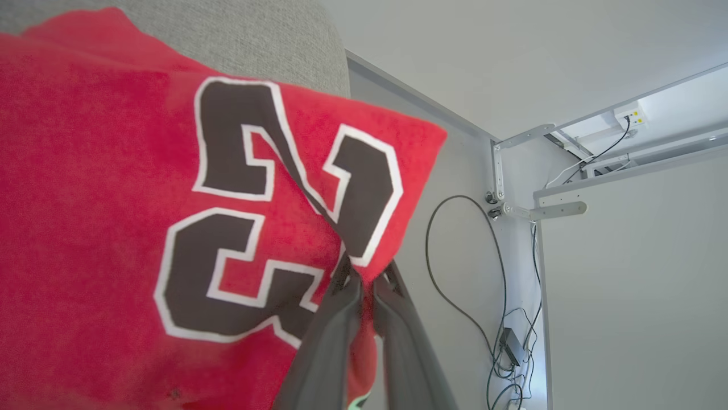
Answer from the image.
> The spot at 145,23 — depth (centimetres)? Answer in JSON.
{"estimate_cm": 18.0}
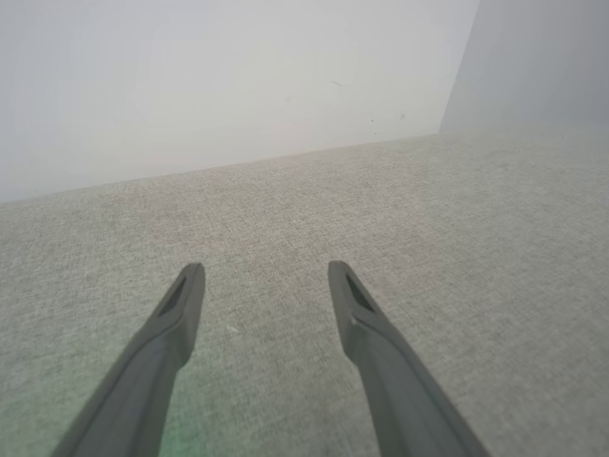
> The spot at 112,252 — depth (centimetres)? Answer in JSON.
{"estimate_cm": 15.2}
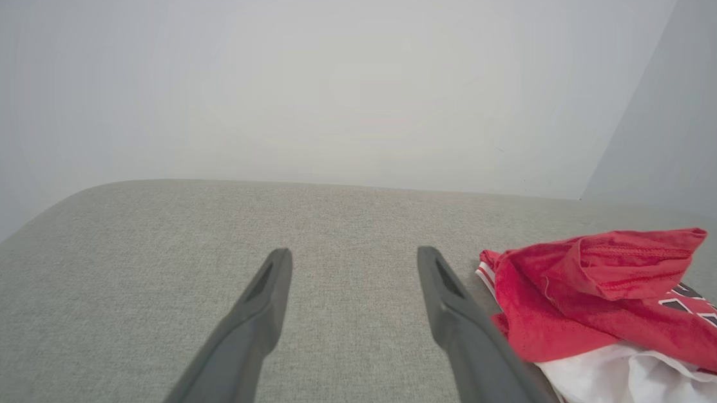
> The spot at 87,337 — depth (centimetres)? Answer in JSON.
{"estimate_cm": 20.9}
